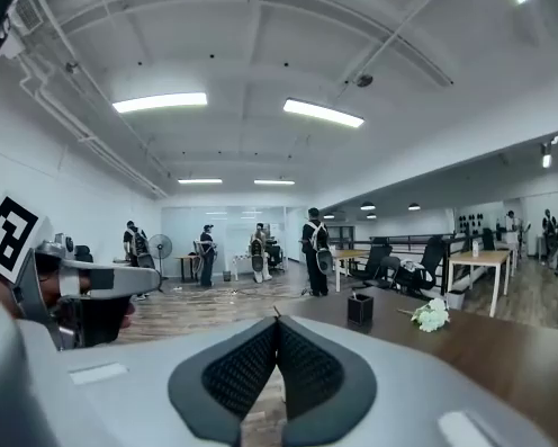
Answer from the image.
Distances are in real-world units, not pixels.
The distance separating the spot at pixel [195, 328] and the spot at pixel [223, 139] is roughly 13.9ft.
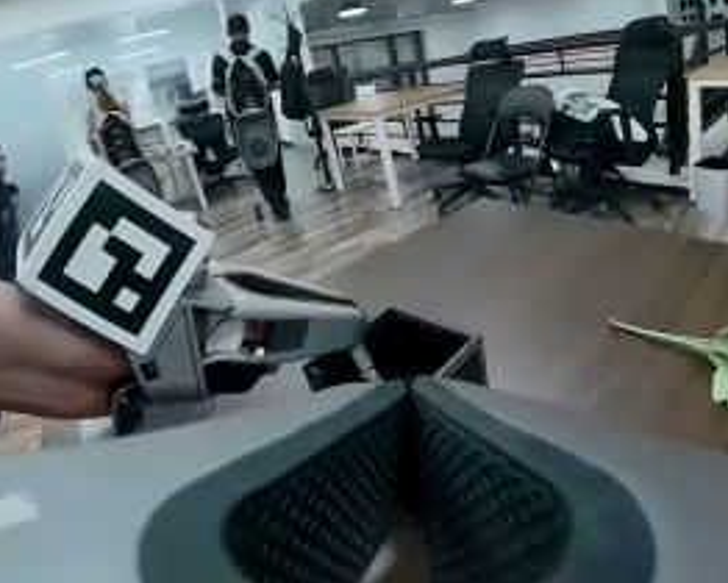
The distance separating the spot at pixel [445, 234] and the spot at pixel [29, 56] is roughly 17.9ft.
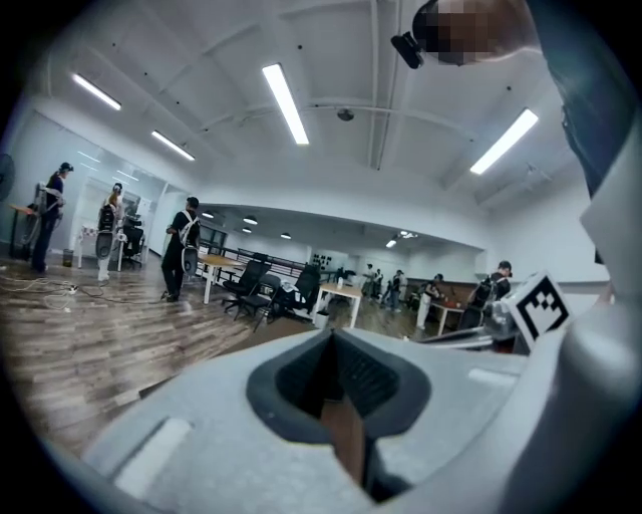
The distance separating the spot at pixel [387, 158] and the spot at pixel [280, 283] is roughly 10.0ft.
